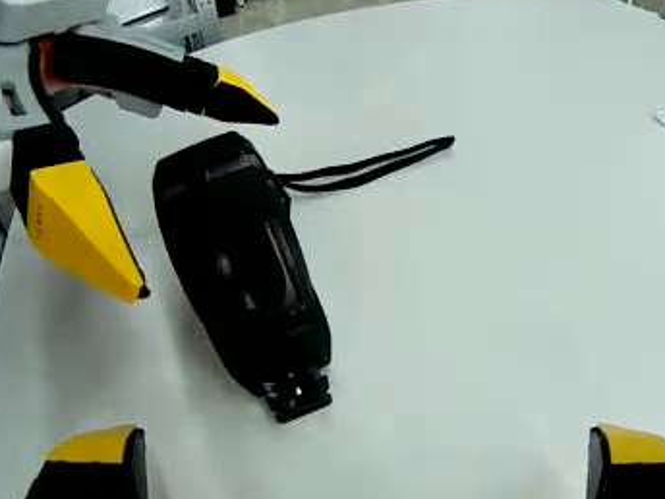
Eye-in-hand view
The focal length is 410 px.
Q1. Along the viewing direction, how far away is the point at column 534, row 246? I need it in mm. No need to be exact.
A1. 200

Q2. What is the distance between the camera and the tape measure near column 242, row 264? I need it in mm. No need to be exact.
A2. 131

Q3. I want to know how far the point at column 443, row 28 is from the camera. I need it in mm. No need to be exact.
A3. 454

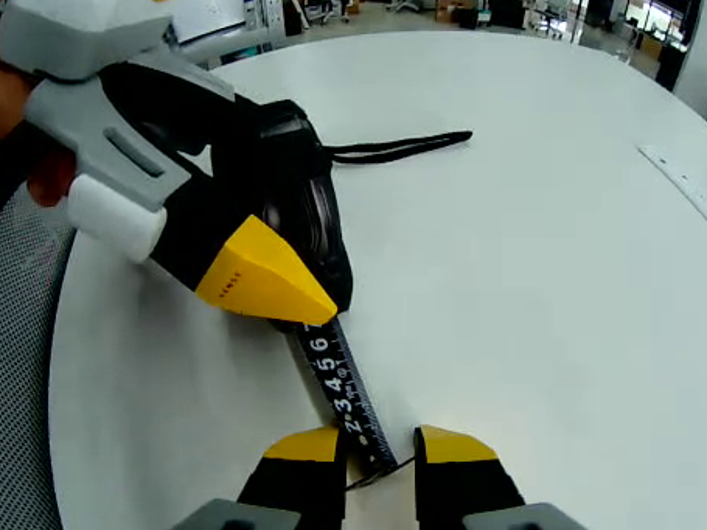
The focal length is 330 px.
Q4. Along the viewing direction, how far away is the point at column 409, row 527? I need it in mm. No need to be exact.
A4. 96

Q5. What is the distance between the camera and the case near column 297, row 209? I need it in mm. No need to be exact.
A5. 112

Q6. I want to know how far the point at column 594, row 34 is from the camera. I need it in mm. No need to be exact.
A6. 2965

